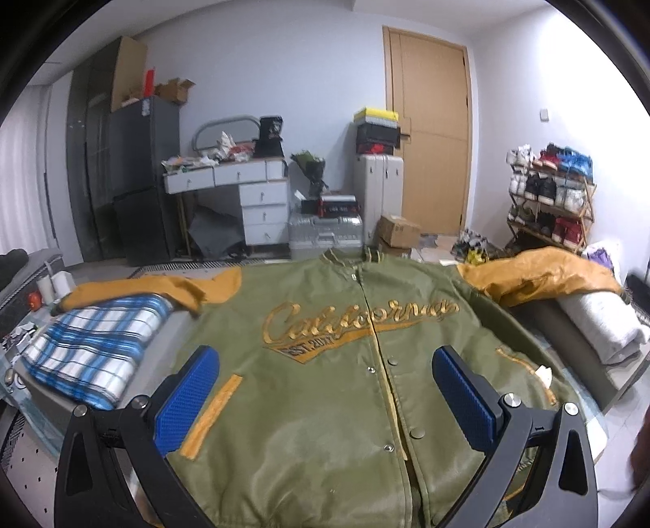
The point at (198,105) has a depth from the camera of one hundred fifty-two centimetres.
Depth comparison of the point at (450,141) and the point at (515,273): the farther is the point at (450,141).
The distance between the camera and the point at (338,128) comes out to one hundred seventy-three centimetres.
